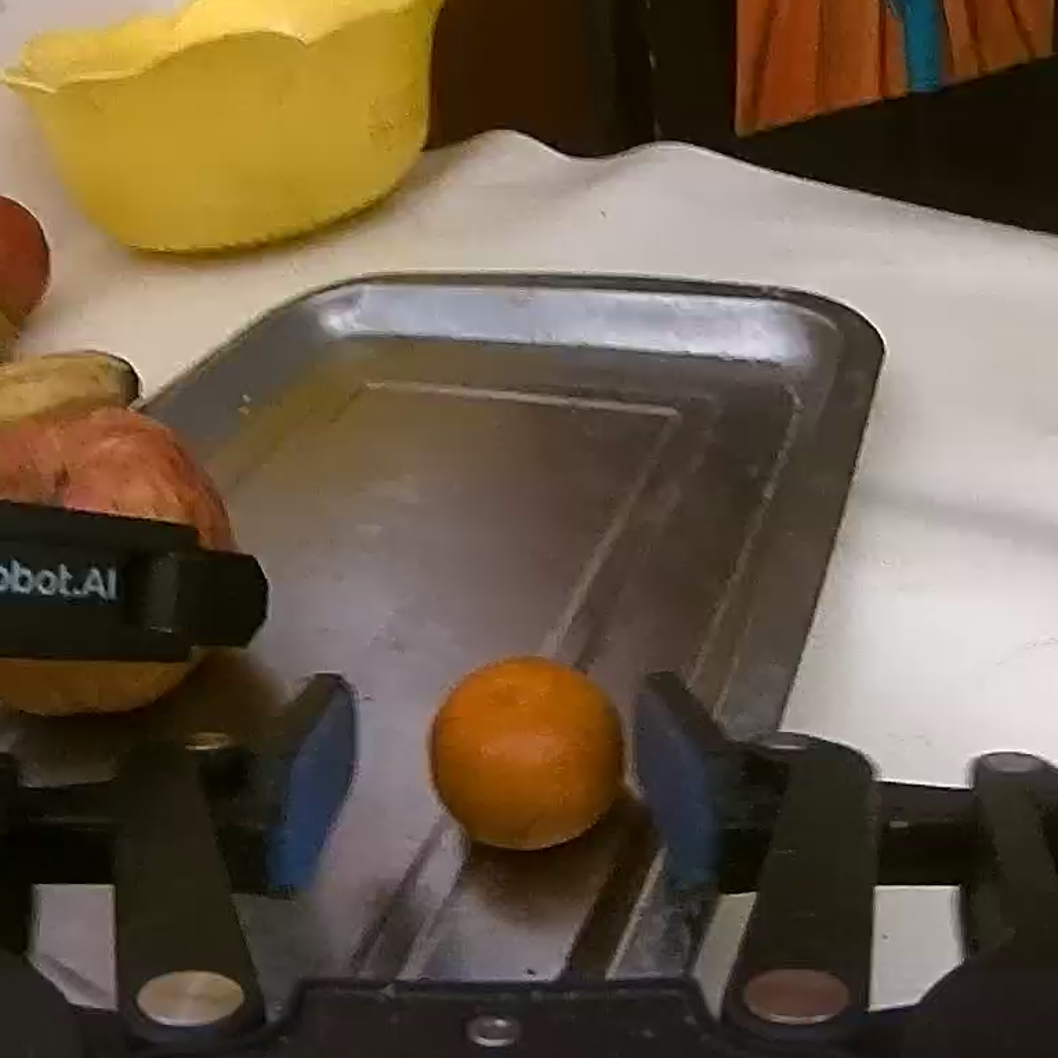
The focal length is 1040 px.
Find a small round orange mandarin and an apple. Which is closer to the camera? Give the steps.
Small round orange mandarin: at (526, 752), depth ≈ 15.8 cm
Apple: at (97, 467), depth ≈ 19.4 cm
Depths: 15.8 < 19.4
Closer: small round orange mandarin
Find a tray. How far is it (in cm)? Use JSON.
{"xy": [568, 330], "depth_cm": 32.5}
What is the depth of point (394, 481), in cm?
27.2
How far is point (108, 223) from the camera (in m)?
0.43
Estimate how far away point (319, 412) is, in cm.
31.1
